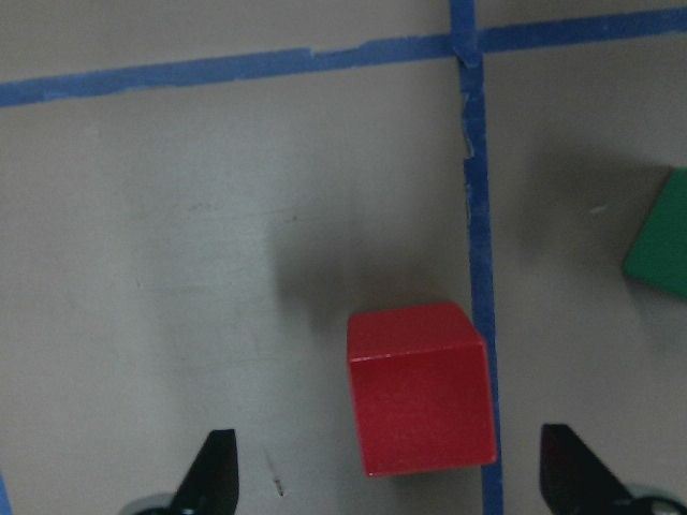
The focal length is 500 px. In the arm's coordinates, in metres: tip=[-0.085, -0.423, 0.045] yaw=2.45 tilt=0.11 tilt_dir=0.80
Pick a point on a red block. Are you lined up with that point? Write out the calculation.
Red block: at (419, 370)
Spot straight below the gripper: (384, 430)
Error right in the image ≈ 0.011 m
Error up in the image ≈ 0.021 m
Image right, in the arm's axes = (cos(yaw), sin(yaw)) = (cos(2.45), sin(2.45)) = (-0.770, 0.638)
Image up, in the arm's axes = (-sin(yaw), cos(yaw)) = (-0.638, -0.770)
Move = error right × image right + error up × image up = 0.011 × (-0.770, 0.638) + 0.021 × (-0.638, -0.770) = (-0.022, -0.009) m
Target = tip + move = (-0.085, -0.423) + (-0.022, -0.009) = (-0.107, -0.432) m
Length of the move = √((-0.022)² + (-0.009)²) = 0.024 m
Lined up (within 0.02 m)? 0.024 ≥ 0.02, so no
